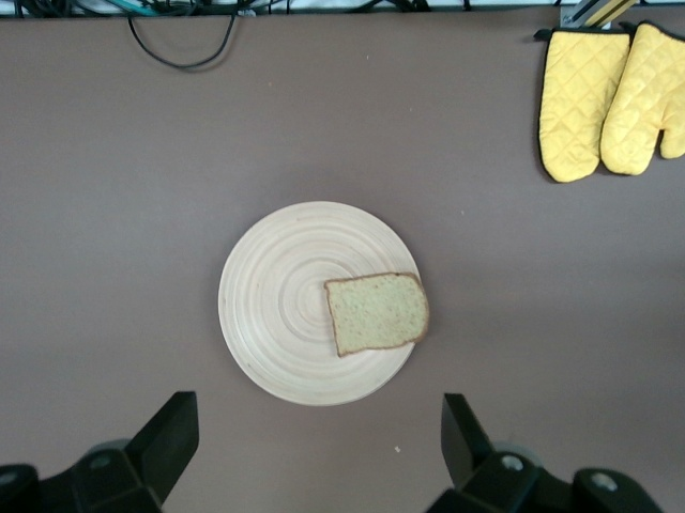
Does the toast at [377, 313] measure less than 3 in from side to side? No
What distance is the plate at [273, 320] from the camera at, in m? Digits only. 0.636
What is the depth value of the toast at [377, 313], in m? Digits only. 0.623
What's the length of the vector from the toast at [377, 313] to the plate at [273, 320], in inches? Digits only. 6.3
